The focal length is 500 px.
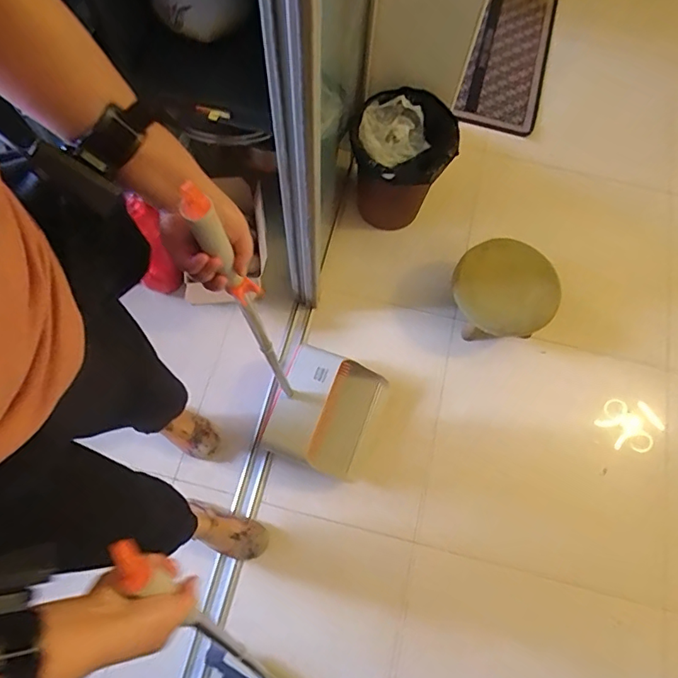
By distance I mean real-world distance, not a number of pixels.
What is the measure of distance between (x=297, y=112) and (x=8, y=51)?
17.06 inches

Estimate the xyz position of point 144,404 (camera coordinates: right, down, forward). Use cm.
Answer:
(-33.1, 11.1, 84.7)

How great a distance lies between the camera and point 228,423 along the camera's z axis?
135.0 cm

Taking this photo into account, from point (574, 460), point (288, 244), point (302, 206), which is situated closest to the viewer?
point (302, 206)

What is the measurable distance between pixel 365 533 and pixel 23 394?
3.382ft

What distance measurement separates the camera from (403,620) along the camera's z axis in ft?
3.884

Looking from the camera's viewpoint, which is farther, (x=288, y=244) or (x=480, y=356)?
(x=480, y=356)

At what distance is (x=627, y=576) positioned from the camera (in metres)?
1.234

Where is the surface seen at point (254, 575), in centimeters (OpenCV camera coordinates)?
(-20.4, 56.9, 119.7)

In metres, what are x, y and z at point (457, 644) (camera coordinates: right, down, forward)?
(0.280, 0.725, 1.179)

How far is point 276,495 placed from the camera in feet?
4.179

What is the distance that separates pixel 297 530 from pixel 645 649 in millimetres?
857

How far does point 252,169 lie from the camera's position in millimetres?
1323

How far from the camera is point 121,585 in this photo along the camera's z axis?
0.397 m

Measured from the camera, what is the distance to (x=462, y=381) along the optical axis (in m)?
1.410

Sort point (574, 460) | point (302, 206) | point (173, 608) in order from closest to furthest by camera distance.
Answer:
point (173, 608), point (302, 206), point (574, 460)

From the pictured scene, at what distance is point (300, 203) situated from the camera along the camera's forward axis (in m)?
0.968

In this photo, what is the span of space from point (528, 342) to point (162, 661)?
4.065ft

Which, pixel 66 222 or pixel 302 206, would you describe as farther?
pixel 302 206

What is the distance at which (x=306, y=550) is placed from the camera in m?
1.232

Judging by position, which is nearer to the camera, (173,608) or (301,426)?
(173,608)

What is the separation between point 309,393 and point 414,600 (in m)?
0.560

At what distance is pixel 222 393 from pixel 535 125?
1.386 metres
